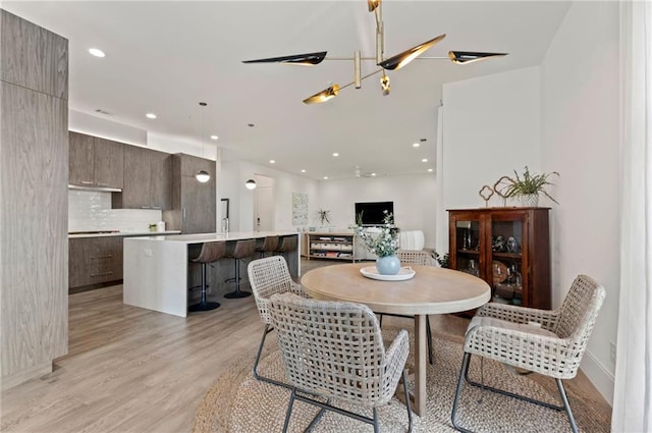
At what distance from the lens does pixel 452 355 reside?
229 centimetres

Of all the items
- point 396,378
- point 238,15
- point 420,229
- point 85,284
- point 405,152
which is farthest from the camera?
point 420,229

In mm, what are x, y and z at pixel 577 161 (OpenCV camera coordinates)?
(1911, -419, 2158)

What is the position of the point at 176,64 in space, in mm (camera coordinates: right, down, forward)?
(-1550, -1577, 2945)

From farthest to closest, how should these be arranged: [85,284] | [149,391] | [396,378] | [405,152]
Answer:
[405,152], [85,284], [149,391], [396,378]

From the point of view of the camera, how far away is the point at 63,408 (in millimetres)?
1655

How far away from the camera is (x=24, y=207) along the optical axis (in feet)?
6.29

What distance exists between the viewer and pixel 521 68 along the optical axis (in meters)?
3.06

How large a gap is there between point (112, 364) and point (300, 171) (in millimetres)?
7523

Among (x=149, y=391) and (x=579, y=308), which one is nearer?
(x=579, y=308)

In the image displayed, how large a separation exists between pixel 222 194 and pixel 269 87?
4642 millimetres

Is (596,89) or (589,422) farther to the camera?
(596,89)

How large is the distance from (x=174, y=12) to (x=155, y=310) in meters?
3.08

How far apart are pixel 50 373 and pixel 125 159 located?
393 centimetres

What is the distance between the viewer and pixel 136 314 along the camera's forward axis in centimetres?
328

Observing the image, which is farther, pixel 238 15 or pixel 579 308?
pixel 238 15

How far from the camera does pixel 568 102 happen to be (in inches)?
90.2

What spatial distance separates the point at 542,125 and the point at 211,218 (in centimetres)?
585

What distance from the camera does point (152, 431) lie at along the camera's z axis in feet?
4.84

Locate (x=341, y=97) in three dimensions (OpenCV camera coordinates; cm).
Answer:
(21, -159, 378)

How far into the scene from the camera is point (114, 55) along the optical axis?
2.78 metres

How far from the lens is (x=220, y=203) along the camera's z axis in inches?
267

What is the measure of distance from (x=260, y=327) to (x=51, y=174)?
2131 mm
